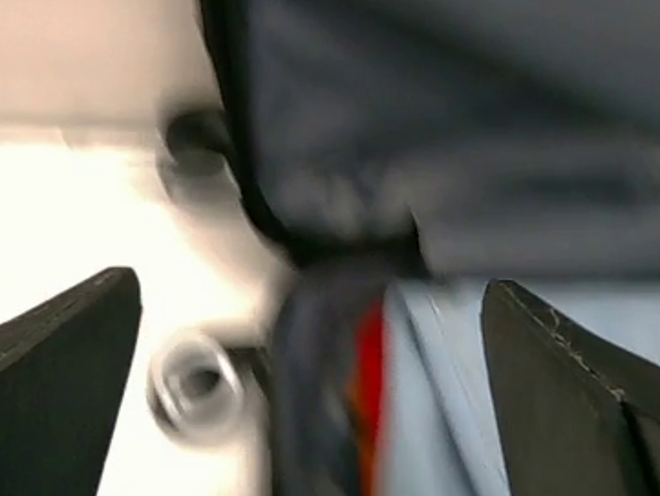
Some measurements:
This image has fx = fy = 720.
which is nearer, pixel (141, 229) or pixel (130, 463) Pixel (130, 463).
Depth of pixel (410, 103) from the viewer? Measure in cm. No need to be exact. Write numbers in words. Thirty-nine centimetres.
Taking depth into account, what's the distance between pixel (106, 118) and pixel (4, 185)? Measure in cm. No need to be exact. Write numbers in words. Nine centimetres.
Less than 20 centimetres from the camera: is that where pixel (512, 205) is? Reply YES or NO. NO.
